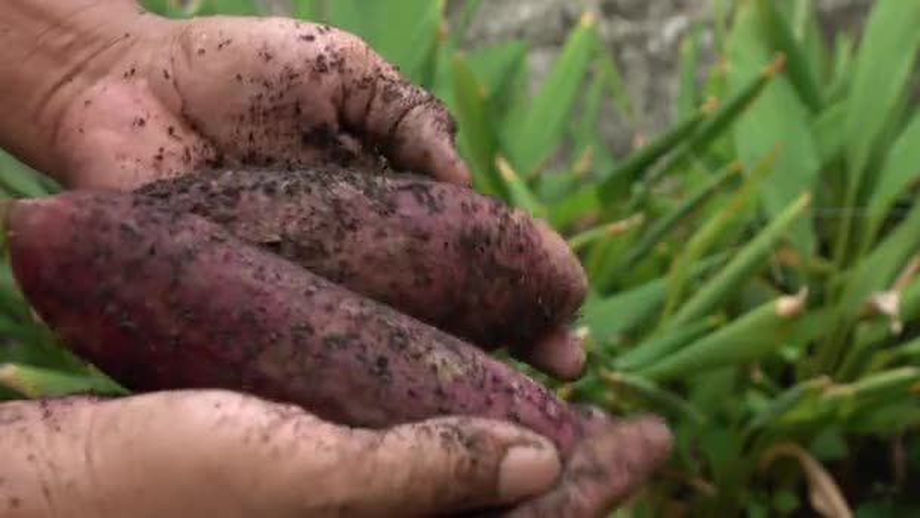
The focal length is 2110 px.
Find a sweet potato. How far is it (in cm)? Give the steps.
Location: (401, 244)
Endpoints: (144, 187), (583, 296)
Apparent size = √((583 − 144)² + (296 − 187)²) = 452 px
Physical size ≈ 14.0 cm
Distance = focal length × physical size ÷ apparent size = 2110 × 14.0 ÷ 452 = 65.4 cm
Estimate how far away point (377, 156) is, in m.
0.740
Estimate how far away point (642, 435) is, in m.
0.622
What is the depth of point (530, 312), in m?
0.683
